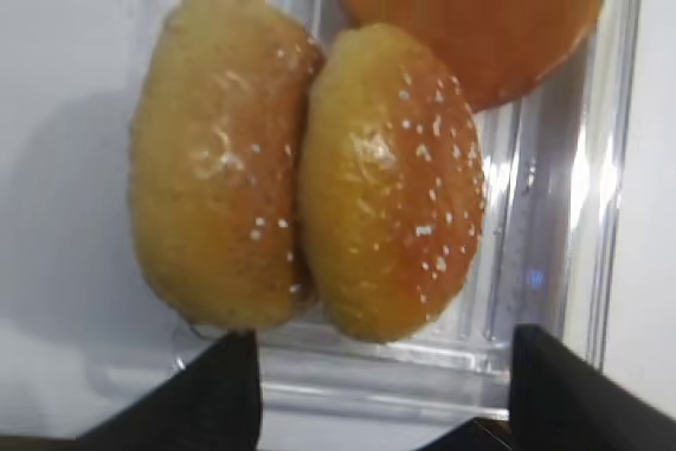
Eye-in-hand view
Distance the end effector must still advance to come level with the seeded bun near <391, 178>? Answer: 4.2 centimetres
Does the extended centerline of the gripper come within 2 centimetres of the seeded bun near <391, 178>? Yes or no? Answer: no
